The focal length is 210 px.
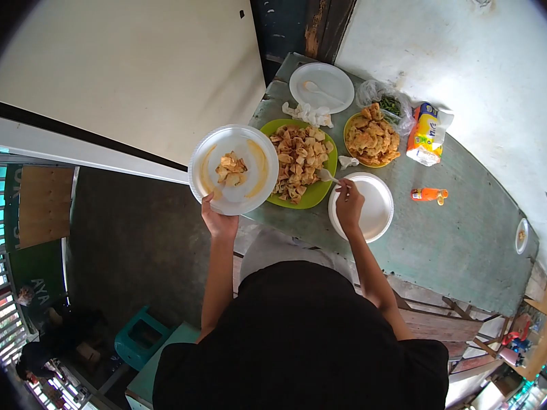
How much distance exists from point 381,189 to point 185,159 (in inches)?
21.78

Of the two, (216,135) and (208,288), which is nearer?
(208,288)

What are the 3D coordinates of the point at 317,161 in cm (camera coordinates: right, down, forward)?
(11.7, -11.7, 55.2)

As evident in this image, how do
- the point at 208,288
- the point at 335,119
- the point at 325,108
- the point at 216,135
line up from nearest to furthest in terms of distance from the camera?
the point at 208,288 → the point at 216,135 → the point at 325,108 → the point at 335,119

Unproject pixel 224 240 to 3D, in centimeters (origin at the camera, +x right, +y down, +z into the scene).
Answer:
(-10.7, 7.6, 44.0)

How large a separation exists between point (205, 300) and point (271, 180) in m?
0.30

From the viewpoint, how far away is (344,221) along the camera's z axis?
463 millimetres

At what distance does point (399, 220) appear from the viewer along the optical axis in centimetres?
59.2

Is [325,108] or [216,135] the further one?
[325,108]

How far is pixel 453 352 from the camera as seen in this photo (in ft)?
2.57

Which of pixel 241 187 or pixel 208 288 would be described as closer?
pixel 208 288

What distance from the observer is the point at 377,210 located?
60.6 cm

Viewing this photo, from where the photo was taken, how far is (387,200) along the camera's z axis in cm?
57.3

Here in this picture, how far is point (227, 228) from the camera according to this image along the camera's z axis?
0.45m

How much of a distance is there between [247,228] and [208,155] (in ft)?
3.00

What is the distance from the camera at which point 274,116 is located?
0.61 m

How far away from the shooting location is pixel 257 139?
18.27 inches

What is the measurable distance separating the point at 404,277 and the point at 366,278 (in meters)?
0.34

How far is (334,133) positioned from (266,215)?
329 mm

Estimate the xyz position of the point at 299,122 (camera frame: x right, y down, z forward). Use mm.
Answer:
(72, -240, 577)

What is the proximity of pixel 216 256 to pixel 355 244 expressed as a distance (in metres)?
0.30

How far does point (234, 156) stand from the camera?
45.3cm

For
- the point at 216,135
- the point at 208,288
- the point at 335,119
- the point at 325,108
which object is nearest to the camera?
the point at 208,288
